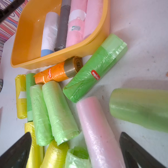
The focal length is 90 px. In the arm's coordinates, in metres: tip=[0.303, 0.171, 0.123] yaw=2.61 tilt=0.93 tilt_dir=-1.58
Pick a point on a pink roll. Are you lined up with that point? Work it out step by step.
Pink roll: at (96, 128)
Going straight down, the gripper lands at: (101, 129)
Offset right in the image ≈ -0.008 m
Offset up in the image ≈ 0.001 m
Image right, in the arm's axes = (cos(yaw), sin(yaw)) = (cos(2.61), sin(2.61)) = (-0.862, 0.507)
Image up, in the arm's axes = (-sin(yaw), cos(yaw)) = (-0.507, -0.862)
Move = offset right × image right + offset up × image up = -0.008 × (-0.862, 0.507) + 0.001 × (-0.507, -0.862) = (0.006, -0.005) m
New position = tip + move = (0.303, 0.171) + (0.006, -0.005) = (0.309, 0.166) m
Distance to move = √(0.006² + (-0.005)²) = 0.008 m
Lined up (within 0.02 m)? 0.008 < 0.02, so yes
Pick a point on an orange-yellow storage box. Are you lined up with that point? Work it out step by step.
Orange-yellow storage box: at (26, 36)
Going straight down, the gripper lands at: (101, 129)
Offset right in the image ≈ -0.297 m
Offset up in the image ≈ 0.320 m
Image right, in the arm's axes = (cos(yaw), sin(yaw)) = (cos(2.61), sin(2.61)) = (-0.862, 0.507)
Image up, in the arm's axes = (-sin(yaw), cos(yaw)) = (-0.507, -0.862)
Move = offset right × image right + offset up × image up = -0.297 × (-0.862, 0.507) + 0.320 × (-0.507, -0.862) = (0.094, -0.426) m
New position = tip + move = (0.303, 0.171) + (0.094, -0.426) = (0.397, -0.255) m
Distance to move = √(0.094² + (-0.426)²) = 0.436 m
Lined up (within 0.02 m)? 0.436 ≥ 0.02, so no
